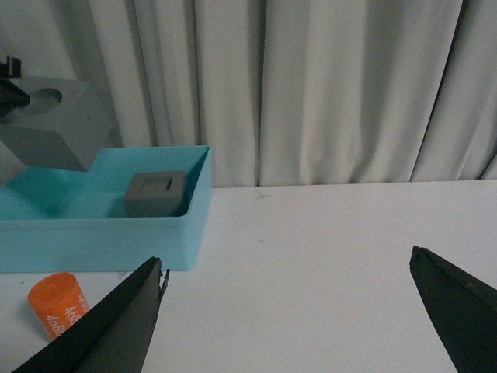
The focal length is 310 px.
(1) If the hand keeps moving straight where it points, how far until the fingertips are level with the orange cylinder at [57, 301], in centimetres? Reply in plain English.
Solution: Moving straight along its axis, the tool tip reaches the level of the orange cylinder at [57, 301] after 15 cm.
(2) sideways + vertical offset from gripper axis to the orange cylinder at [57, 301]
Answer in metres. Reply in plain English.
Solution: The in-plane displacement from the gripper axis to the orange cylinder at [57, 301] amounts to 0.21 m left and 0.20 m down.
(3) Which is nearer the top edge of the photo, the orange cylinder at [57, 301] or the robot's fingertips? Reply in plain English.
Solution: The robot's fingertips are nearer the top of the photo than the orange cylinder at [57, 301].
